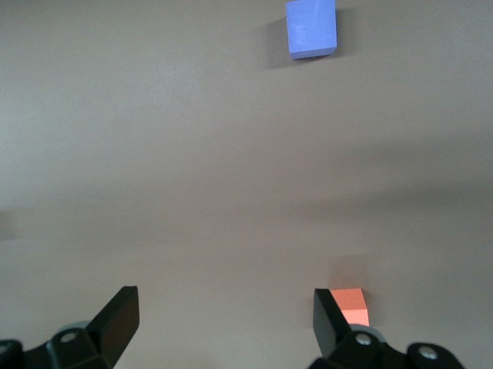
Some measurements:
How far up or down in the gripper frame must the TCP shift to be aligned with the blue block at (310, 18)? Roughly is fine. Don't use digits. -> ten inches up
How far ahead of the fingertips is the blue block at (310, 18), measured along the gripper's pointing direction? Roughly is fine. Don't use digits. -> nine inches
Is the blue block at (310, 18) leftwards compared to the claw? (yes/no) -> no
